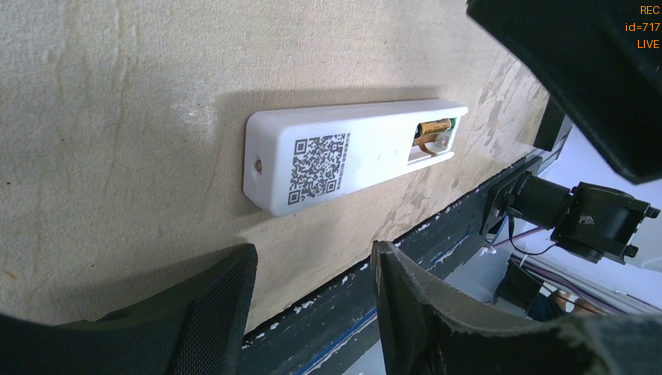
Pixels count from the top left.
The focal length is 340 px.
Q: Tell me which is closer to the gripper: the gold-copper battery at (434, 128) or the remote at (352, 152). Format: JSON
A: {"result": "remote"}
